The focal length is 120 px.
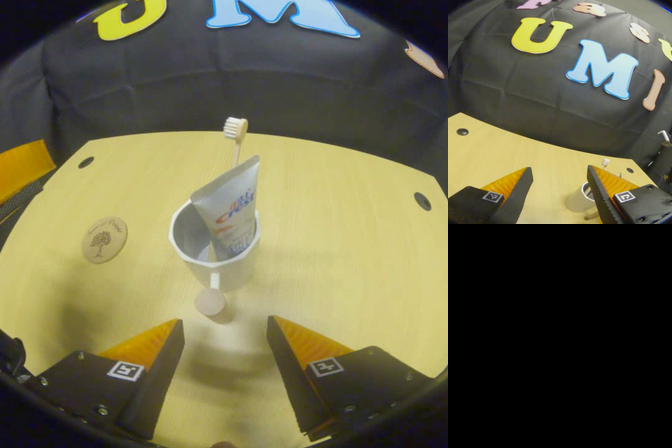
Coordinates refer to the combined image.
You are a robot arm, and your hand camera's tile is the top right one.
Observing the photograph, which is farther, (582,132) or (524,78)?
(582,132)

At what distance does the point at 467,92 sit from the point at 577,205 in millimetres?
936

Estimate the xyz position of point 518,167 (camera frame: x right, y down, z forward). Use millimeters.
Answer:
(-159, 234, 363)

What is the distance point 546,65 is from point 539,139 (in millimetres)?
547

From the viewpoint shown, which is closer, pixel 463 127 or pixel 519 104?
pixel 463 127

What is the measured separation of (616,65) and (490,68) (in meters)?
0.840

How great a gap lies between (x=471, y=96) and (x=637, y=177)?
126.8cm

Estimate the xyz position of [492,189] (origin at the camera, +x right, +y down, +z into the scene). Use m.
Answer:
(-0.066, 0.083, 0.073)

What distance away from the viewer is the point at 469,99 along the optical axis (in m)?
0.627

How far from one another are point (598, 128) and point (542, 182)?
1.815 ft

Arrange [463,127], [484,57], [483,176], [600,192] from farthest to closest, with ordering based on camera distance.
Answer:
[484,57] → [463,127] → [483,176] → [600,192]

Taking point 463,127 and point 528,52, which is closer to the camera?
point 463,127

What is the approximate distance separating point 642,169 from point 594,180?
130.6 centimetres

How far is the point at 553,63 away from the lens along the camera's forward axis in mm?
667

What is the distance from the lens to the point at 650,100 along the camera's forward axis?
2.257 feet

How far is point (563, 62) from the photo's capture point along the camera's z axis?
67.3cm

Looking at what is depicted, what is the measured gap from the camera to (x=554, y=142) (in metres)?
0.756

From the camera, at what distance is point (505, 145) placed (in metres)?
0.463

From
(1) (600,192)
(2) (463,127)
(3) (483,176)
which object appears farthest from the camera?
(2) (463,127)

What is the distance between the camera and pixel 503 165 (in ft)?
1.124

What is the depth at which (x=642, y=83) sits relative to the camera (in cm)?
68.2

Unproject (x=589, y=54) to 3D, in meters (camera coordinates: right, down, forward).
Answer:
(0.191, -0.431, 0.657)

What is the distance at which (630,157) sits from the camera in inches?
31.91
